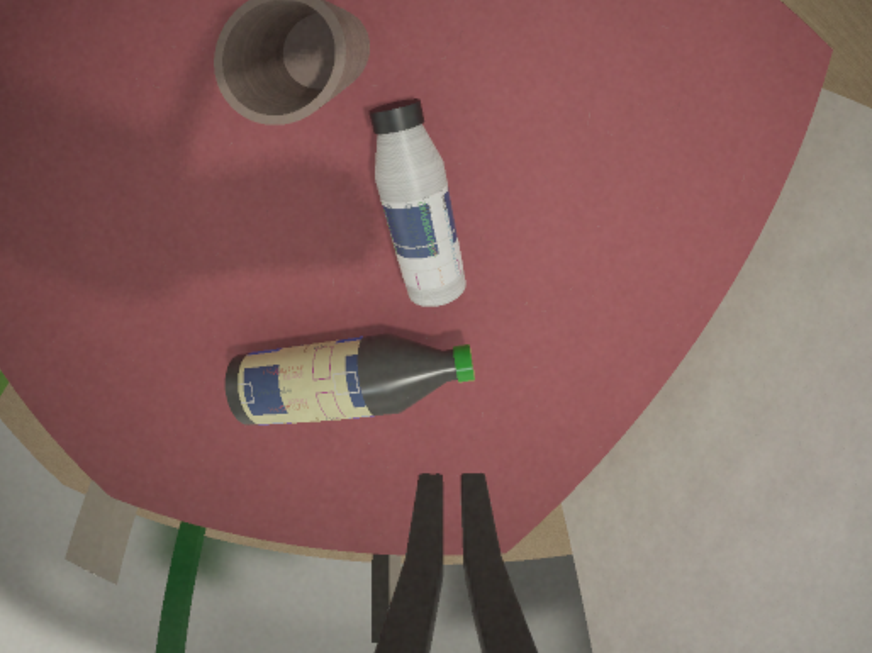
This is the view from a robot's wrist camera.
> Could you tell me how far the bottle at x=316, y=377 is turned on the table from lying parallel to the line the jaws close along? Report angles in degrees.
8
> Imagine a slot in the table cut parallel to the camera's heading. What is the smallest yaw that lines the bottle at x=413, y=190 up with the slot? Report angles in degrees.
9
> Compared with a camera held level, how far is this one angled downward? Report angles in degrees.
48
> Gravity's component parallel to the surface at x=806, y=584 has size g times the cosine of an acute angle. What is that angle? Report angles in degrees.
0
